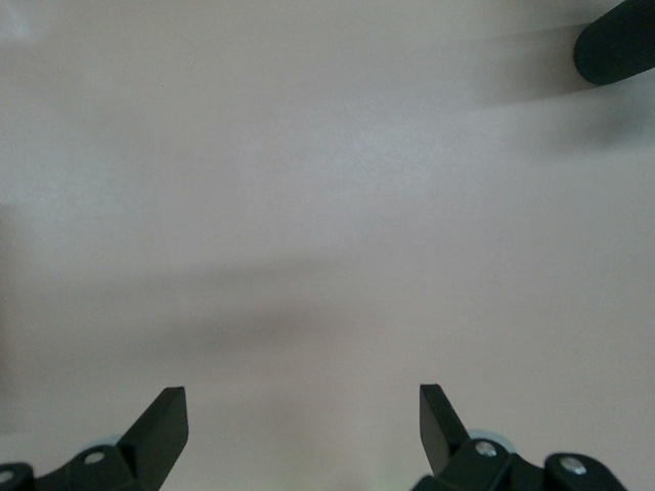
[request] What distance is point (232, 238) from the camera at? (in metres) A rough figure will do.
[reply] Approximately 0.64 m.
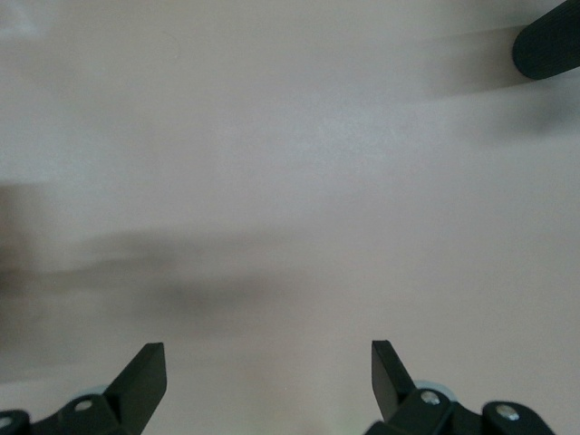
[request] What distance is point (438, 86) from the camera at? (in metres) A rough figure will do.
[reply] Approximately 0.61 m.
